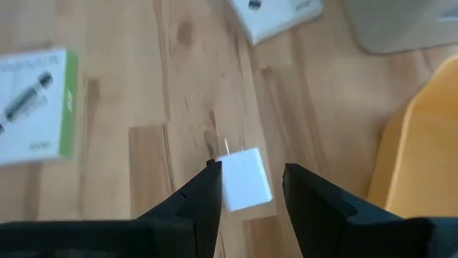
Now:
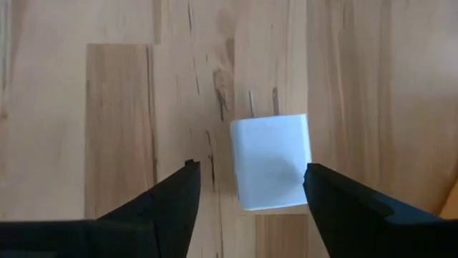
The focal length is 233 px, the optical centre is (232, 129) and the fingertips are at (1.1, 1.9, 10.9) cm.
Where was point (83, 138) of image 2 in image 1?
[128, 183]
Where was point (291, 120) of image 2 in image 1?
[249, 152]
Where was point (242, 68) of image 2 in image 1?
[220, 127]
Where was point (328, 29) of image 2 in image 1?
[270, 97]
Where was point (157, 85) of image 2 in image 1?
[171, 145]
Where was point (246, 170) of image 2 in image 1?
[229, 185]
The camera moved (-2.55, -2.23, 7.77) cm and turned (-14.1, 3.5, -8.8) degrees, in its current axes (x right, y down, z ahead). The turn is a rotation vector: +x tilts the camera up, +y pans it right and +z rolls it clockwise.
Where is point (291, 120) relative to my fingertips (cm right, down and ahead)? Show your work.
Same point in image 1: (249, 152)
Lens distortion: small
Corrected for the turn = (249, 152) rotated by (14.1, -3.5, 8.8) degrees = (235, 96)
Disparity in x = 235 - 291 = -56 px
Pixels from centre = 235 - 232 = 3 px
Depth = (focal length * move right - pixels from centre * move ahead) / disparity = (233 * (-2.55) - 3 * 7.77) / (-56) = (-594.15 - 23.31) / (-56) = -617.46 / (-56) = 11.0 cm
Right of the camera = (x - centre x) * depth / focal length = (291 - 232) * 11.0 / 233 = 2.8 cm
Down from the camera = (y - centre y) * depth / focal length = (120 - 129) * 11.0 / 233 = -0.4 cm
From the fingertips = (right, down, depth) - fingertips = (2.8, -0.4, 11.0) - (1.1, 1.9, 10.9) = (1.7, -2.3, 0.1) cm
Would the fingertips close on that exact spot? no
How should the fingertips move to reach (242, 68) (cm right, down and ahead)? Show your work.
Same point in image 1: (220, 127)
Lens distortion: small
Corrected for the turn = (220, 127) rotated by (14.1, -3.5, 8.8) degrees = (210, 65)
Disparity in x = 210 - 242 = -32 px
Pixels from centre = 210 - 232 = -22 px
Depth = (focal length * move right - pixels from centre * move ahead) / disparity = (233 * (-2.55) - (-22) * 7.77) / (-32) = (-594.15 - (-170.94)) / (-32) = -423.21 / (-32) = 13.2 cm
Right of the camera = (x - centre x) * depth / focal length = (242 - 232) * 13.2 / 233 = 0.6 cm
Down from the camera = (y - centre y) * depth / focal length = (68 - 129) * 13.2 / 233 = -3.5 cm
From the fingertips = (right, down, depth) - fingertips = (0.6, -3.5, 13.2) - (1.1, 1.9, 10.9) = (-0.5, -5.4, 2.3) cm
Would the fingertips close on that exact spot? no
